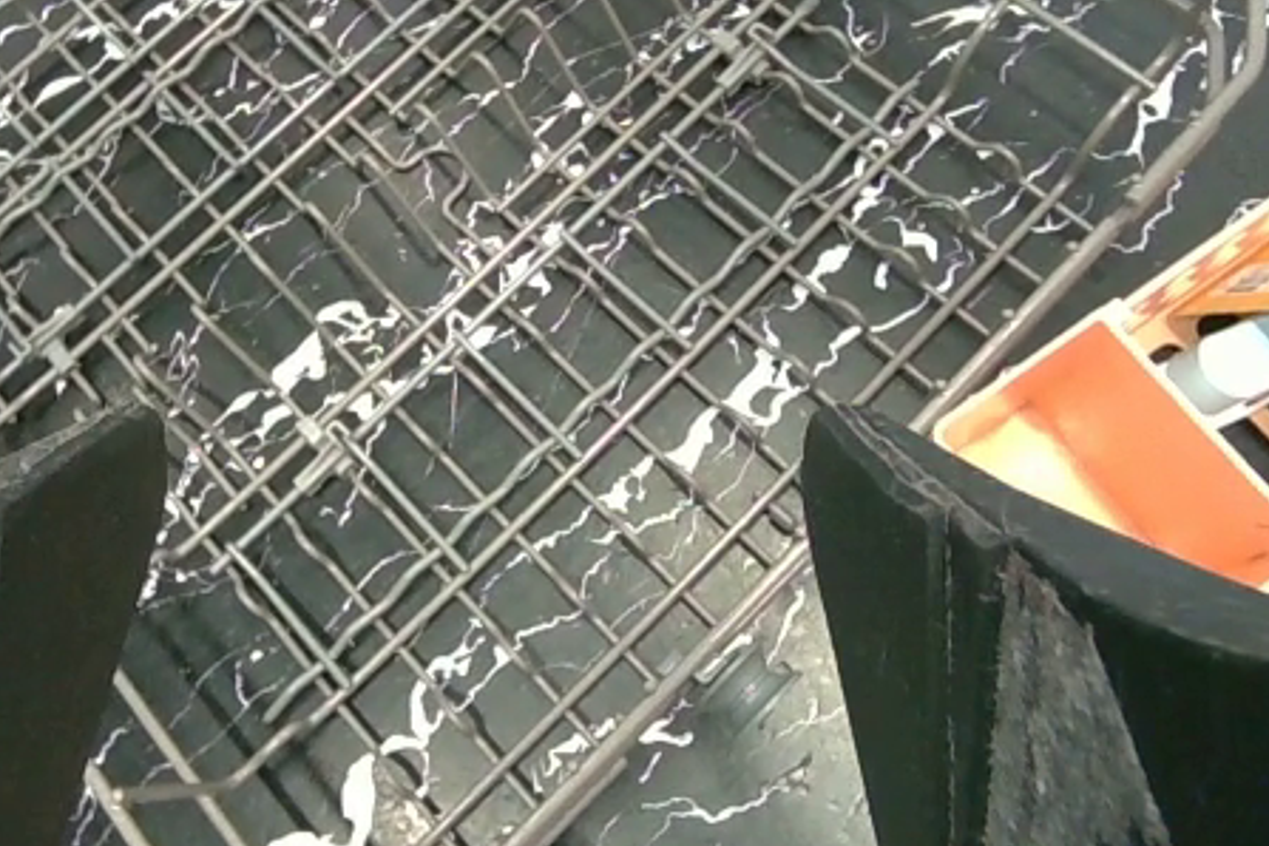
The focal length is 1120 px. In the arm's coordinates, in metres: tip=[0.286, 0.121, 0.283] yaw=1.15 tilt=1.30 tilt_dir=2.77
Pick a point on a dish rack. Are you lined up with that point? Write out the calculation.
Dish rack: pixel (464, 129)
Going straight down, the gripper lands at: (631, 648)
Offset right in the image ≈ -0.063 m
Offset up in the image ≈ 0.216 m
Image right, in the arm's axes = (cos(yaw), sin(yaw)) = (cos(1.15), sin(1.15)) = (0.408, 0.913)
Image up, in the arm's axes = (-sin(yaw), cos(yaw)) = (-0.913, 0.408)
Move = offset right * image right + offset up * image up = -0.063 * (0.408, 0.913) + 0.216 * (-0.913, 0.408) = (-0.223, 0.031) m
Goal = tip + move = (0.286, 0.121) + (-0.223, 0.031) = (0.063, 0.152) m
Length of the move = sqrt((-0.223)^2 + 0.031^2) = 0.225 m
Lined up (within 0.02 m)? 0.225 >= 0.02, so no
